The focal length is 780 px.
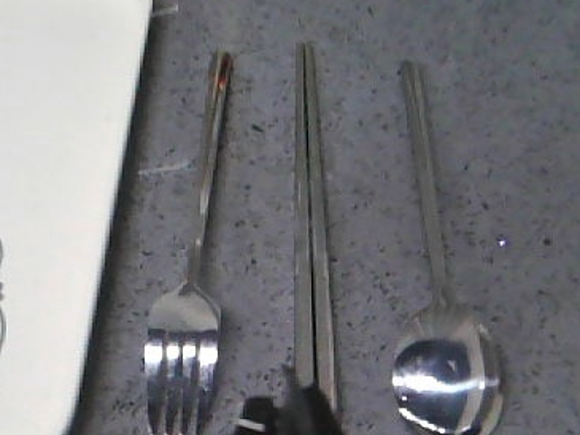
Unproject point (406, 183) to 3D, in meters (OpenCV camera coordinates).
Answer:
(0.047, -0.014, 0.318)

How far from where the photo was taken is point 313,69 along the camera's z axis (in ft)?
1.169

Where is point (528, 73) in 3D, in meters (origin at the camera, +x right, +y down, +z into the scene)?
(0.108, -0.065, 0.360)

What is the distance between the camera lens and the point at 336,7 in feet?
1.262

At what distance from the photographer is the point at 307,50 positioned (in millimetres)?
364

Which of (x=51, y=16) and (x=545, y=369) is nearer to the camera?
(x=545, y=369)

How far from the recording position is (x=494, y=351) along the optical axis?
0.272 m

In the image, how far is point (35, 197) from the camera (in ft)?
0.993

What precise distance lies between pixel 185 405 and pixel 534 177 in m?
0.170

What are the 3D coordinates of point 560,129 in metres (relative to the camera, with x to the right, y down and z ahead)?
(0.115, -0.038, 0.340)

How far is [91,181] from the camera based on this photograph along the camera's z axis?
309 mm

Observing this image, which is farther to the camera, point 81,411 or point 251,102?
point 251,102

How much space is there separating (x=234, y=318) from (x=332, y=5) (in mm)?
181

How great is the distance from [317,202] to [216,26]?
11.4 cm

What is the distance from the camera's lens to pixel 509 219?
309 mm

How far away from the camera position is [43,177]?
309mm

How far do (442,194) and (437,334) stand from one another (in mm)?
65

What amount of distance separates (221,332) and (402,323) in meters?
0.064

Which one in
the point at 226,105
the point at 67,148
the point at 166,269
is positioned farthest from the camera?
the point at 226,105

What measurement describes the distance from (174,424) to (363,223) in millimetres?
107

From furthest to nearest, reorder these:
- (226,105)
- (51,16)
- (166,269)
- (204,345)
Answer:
(51,16) > (226,105) > (166,269) > (204,345)

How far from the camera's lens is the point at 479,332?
0.906ft

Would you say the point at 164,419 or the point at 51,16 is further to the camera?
the point at 51,16
